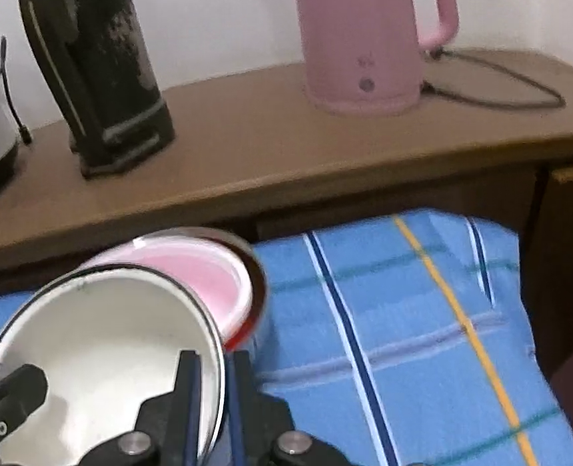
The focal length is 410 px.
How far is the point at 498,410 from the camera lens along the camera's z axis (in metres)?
0.203

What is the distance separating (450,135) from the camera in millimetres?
380

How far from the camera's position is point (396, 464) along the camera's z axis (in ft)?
0.622

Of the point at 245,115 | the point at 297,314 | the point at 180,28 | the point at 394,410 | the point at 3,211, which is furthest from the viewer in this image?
the point at 180,28

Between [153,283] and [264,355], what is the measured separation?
0.428 ft

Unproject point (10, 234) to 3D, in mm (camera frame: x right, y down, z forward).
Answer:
(-262, -2, 329)

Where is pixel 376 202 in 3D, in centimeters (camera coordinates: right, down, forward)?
(8.4, -2.9, 37.5)

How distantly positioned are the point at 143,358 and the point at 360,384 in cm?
13.6

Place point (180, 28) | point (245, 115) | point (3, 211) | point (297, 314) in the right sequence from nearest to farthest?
1. point (297, 314)
2. point (3, 211)
3. point (245, 115)
4. point (180, 28)

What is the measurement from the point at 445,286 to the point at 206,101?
41.0 centimetres

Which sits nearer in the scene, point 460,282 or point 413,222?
point 460,282

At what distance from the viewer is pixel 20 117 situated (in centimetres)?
60.3

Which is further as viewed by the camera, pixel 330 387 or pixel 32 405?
pixel 330 387

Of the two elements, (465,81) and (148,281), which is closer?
(148,281)

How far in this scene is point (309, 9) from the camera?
404mm

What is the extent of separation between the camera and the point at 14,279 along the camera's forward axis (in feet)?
1.113

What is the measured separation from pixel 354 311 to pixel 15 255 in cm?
30.6

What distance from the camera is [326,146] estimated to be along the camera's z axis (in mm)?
382

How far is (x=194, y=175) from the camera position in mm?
366

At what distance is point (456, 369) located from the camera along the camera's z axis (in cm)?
23.0

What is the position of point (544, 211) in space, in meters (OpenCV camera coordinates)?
(0.314, -0.031, 0.423)

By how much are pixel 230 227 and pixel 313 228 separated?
0.075 meters

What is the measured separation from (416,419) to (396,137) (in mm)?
265
